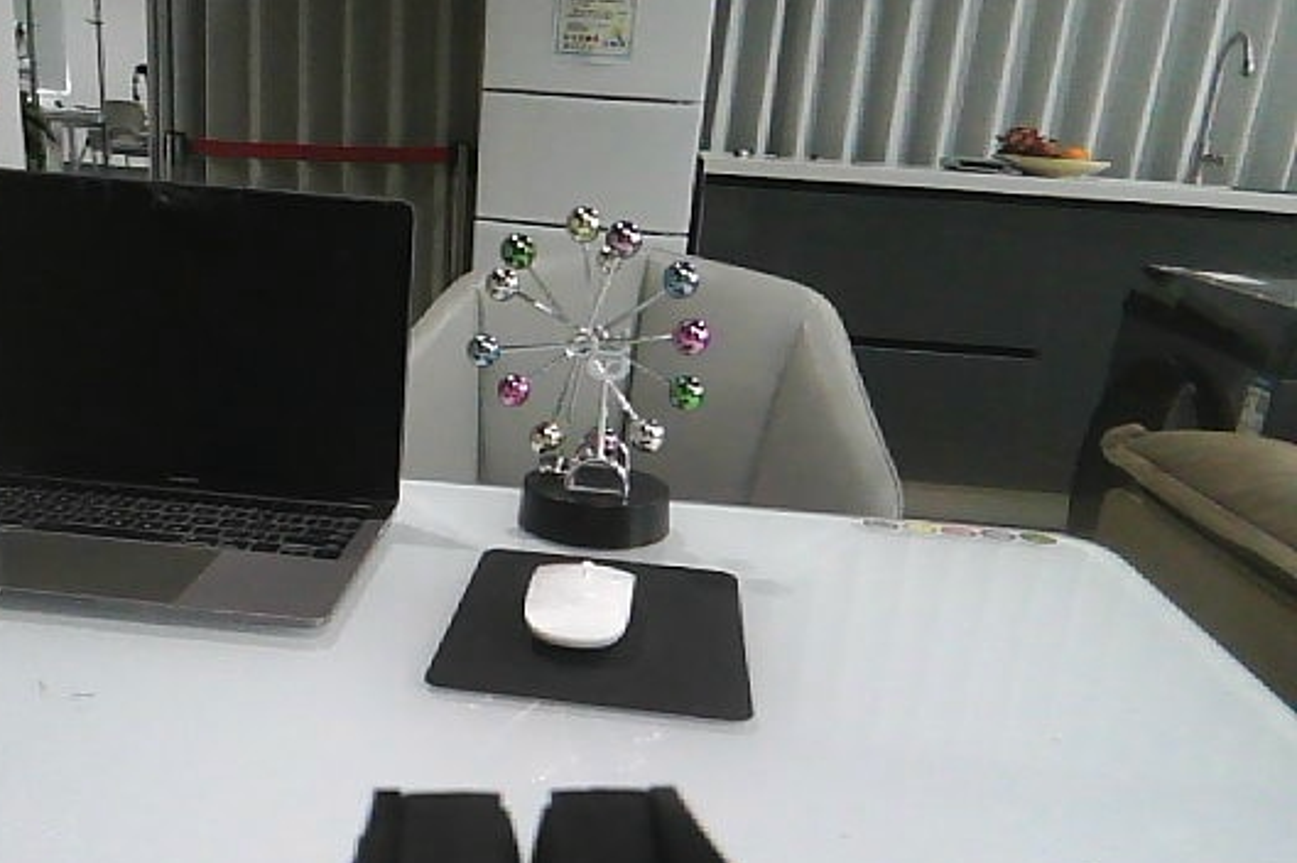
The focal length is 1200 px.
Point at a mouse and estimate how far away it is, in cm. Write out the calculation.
Position in the image: (574, 601)
Endpoints: (525, 605), (631, 605)
Apparent size = 631 - 525 = 106 px
Real size: about 5.7 cm
Depth = focal length * real size / apparent size = 1200 * 5.7 / 106 = 64.5 cm
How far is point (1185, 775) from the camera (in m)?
0.566
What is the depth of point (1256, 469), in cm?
141.9
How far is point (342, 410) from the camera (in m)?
0.835
